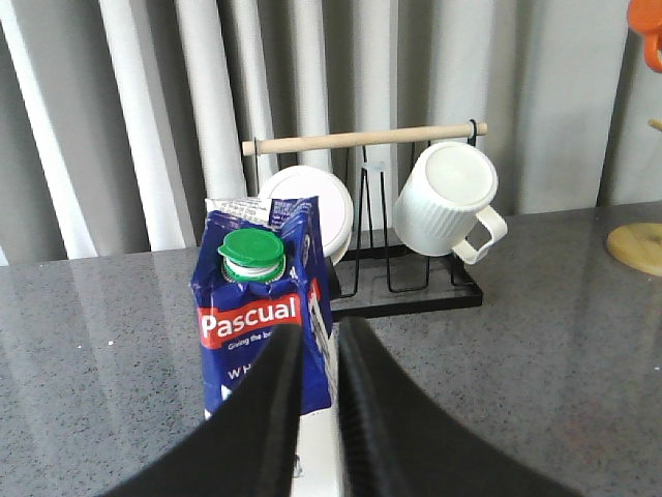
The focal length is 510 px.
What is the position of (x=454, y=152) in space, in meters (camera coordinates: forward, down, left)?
(0.463, -0.068, -0.112)

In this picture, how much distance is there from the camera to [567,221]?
693 mm

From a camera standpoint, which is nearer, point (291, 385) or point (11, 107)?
point (291, 385)

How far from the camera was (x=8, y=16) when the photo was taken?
54.3cm

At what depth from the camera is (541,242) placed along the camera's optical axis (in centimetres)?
64.4

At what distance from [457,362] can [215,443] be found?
1.356 ft

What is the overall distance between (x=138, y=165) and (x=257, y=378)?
601mm

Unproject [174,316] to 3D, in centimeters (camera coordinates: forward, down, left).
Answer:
(53.8, 9.3, 16.5)

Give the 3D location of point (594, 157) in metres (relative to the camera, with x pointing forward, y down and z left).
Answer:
(0.684, -0.093, -0.350)

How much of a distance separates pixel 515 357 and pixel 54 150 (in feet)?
1.810

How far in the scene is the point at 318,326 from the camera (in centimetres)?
26.4

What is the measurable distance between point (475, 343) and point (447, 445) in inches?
17.03

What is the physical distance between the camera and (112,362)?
1.557 feet

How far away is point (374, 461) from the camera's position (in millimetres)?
71

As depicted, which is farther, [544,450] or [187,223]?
[187,223]

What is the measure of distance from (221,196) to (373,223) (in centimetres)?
19.8

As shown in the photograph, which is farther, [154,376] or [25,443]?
[154,376]

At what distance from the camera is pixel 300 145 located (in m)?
0.490

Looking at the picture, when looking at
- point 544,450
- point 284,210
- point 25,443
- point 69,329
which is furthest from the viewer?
point 69,329

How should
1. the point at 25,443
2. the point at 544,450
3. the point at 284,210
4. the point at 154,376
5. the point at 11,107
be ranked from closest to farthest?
1. the point at 284,210
2. the point at 544,450
3. the point at 25,443
4. the point at 154,376
5. the point at 11,107

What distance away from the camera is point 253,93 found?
59.1cm

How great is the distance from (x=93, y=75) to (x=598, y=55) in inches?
23.96

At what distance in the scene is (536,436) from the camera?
1.227 ft
